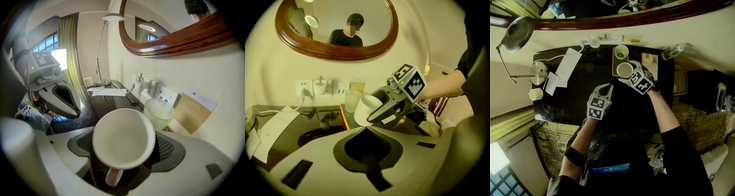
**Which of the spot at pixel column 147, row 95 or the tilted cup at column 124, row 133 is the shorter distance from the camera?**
The tilted cup at column 124, row 133

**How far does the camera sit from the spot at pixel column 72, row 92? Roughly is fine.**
120 millimeters

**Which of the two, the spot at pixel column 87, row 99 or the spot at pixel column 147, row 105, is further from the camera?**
The spot at pixel column 87, row 99

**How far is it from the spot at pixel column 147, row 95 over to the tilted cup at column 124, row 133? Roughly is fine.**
223 millimeters

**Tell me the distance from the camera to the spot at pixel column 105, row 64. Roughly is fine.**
1065 millimeters

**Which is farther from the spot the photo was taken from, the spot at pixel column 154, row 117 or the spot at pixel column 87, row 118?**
The spot at pixel column 87, row 118

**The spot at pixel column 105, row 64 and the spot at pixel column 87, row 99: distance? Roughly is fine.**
1025 millimeters

